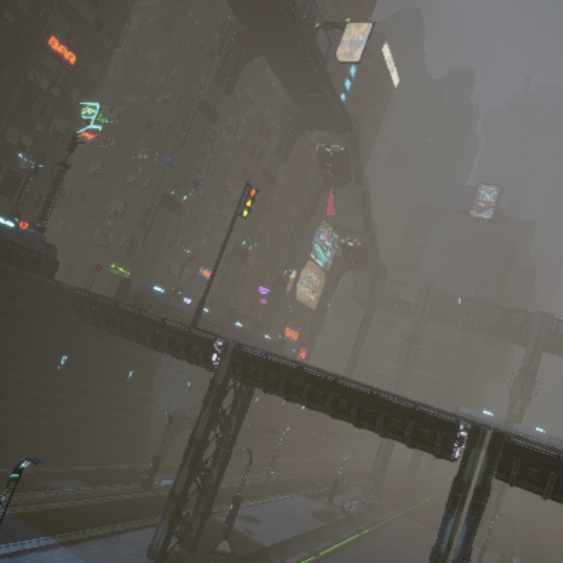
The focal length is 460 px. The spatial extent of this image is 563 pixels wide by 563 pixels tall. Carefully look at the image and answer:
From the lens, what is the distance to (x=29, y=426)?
30.5 m

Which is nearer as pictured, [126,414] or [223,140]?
[126,414]

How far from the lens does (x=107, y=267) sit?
153 feet

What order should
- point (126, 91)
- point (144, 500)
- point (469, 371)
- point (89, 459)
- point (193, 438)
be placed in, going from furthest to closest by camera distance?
1. point (469, 371)
2. point (126, 91)
3. point (89, 459)
4. point (144, 500)
5. point (193, 438)

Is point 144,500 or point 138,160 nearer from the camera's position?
point 144,500

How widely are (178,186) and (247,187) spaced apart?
11.9m

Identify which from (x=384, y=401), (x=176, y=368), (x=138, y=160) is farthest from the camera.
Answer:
(x=138, y=160)

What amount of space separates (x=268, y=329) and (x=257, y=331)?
8.64 ft

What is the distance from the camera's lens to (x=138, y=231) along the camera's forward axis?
4688 centimetres

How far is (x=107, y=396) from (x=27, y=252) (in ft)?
38.2

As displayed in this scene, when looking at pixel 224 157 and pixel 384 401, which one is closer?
pixel 384 401

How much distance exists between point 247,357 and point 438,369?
198 feet

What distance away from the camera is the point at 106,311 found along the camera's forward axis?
98.6 ft

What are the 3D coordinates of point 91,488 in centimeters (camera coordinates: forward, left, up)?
(3056, 1232, -1380)

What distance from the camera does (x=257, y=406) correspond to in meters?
51.7

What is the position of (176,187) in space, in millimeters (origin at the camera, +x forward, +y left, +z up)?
(42262, 8639, 7685)

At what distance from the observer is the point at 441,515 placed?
193 ft

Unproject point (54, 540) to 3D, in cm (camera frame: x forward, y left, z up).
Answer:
(2257, 1096, -1281)

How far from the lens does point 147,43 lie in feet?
186

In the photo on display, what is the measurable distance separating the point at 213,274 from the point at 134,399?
1346cm

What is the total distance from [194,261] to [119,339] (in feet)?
71.0

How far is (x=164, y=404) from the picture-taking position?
3965 centimetres

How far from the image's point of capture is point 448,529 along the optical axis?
54.7ft
